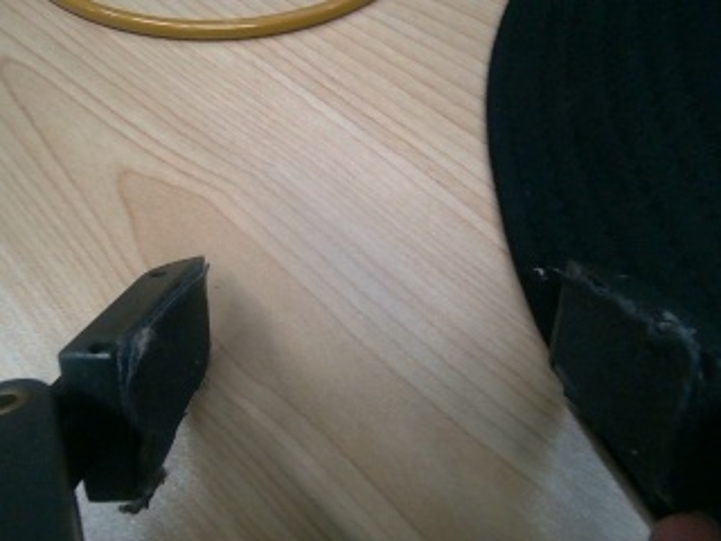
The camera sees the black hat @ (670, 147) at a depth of 125 millimeters.
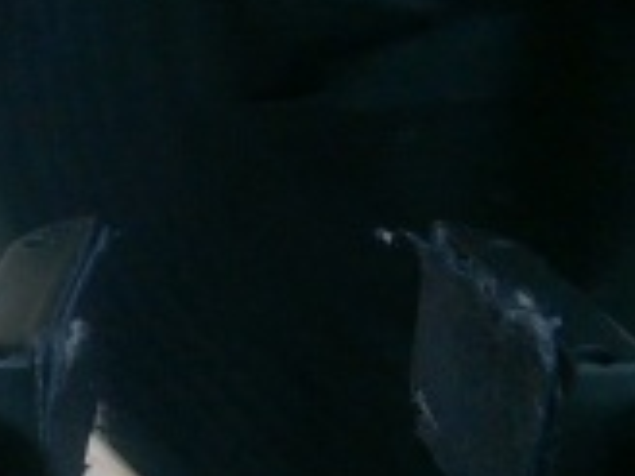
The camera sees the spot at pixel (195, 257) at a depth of 225 millimeters.
